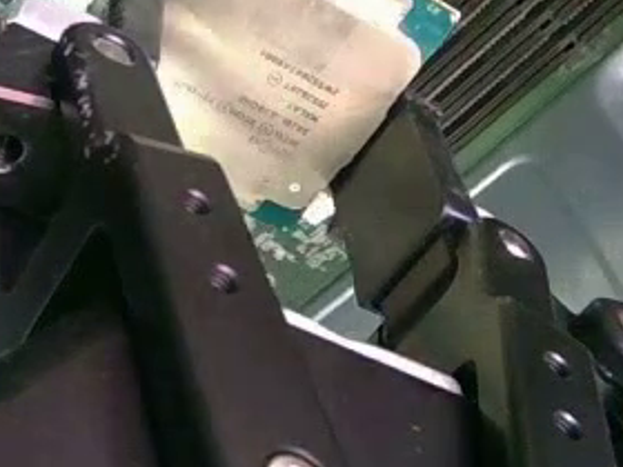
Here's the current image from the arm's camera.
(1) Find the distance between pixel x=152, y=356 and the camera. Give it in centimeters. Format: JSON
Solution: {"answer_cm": 7.2}
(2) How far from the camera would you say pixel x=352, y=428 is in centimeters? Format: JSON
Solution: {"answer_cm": 8.3}
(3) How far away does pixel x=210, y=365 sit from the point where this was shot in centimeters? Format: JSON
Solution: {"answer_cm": 6.9}
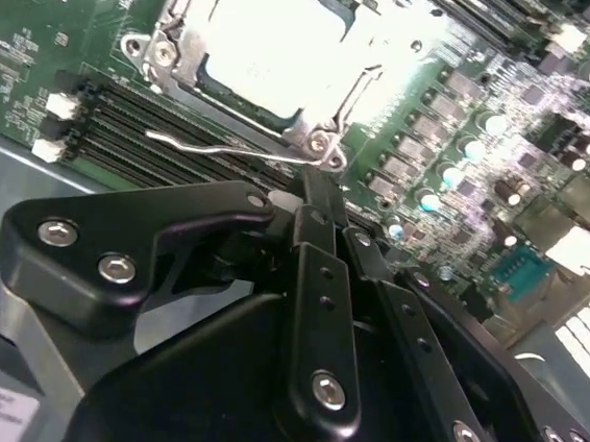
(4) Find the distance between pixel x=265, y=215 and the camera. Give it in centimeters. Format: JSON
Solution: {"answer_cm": 10.8}
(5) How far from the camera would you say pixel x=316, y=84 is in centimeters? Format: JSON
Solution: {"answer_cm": 16.2}
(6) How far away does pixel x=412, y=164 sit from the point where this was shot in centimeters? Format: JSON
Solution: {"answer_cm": 18.5}
